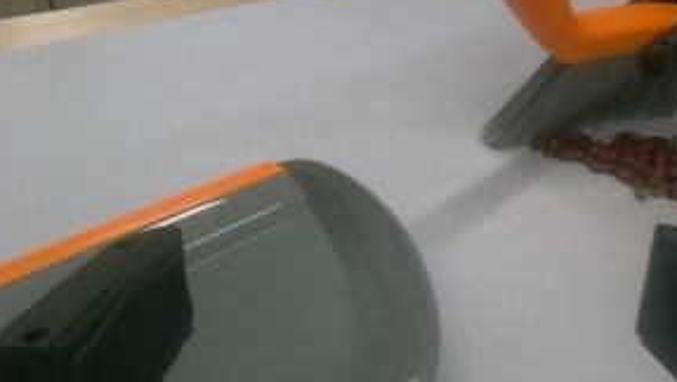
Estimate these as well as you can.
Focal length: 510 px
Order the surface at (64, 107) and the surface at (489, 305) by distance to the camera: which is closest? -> the surface at (489, 305)
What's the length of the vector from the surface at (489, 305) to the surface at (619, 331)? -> about 5.0 cm
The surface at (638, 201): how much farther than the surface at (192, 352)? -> about 8.1 cm
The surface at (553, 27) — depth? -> about 22.3 cm
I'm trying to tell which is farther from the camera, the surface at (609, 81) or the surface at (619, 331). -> the surface at (609, 81)
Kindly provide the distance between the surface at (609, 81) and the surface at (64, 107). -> about 29.6 cm
